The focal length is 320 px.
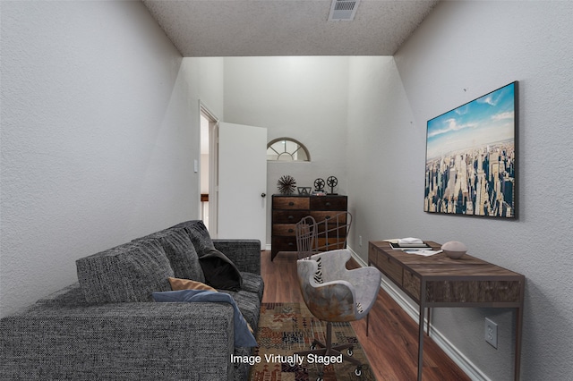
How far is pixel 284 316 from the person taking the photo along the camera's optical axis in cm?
274

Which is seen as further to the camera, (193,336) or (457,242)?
(457,242)

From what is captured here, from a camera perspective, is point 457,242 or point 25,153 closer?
point 25,153

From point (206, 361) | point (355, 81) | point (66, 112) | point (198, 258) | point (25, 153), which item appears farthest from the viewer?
point (355, 81)

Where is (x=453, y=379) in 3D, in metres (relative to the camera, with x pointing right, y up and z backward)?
(0.98, -1.11, -1.87)

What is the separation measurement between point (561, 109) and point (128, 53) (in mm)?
2420

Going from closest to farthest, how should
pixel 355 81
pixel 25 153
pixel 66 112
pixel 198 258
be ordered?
pixel 25 153, pixel 66 112, pixel 198 258, pixel 355 81

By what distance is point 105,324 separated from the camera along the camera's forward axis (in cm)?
111

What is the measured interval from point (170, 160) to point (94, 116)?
3.96 feet

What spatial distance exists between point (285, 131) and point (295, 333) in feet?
12.3

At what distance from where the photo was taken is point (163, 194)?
2.81 metres

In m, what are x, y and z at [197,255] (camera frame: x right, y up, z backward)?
(-0.62, -0.45, -2.21)

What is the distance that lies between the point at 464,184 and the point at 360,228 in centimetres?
272

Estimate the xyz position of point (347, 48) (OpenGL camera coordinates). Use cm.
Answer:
(59, 137, -308)

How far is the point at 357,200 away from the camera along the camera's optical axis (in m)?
4.78

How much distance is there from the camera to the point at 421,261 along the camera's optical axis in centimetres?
176

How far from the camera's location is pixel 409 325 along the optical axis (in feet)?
8.59

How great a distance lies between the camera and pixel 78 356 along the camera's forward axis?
1096 mm

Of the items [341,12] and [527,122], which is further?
[341,12]

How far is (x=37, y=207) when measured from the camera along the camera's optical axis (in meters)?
1.38

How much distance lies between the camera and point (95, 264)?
128 centimetres

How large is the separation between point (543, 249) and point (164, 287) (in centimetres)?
173

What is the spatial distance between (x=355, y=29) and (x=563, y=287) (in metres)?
2.31
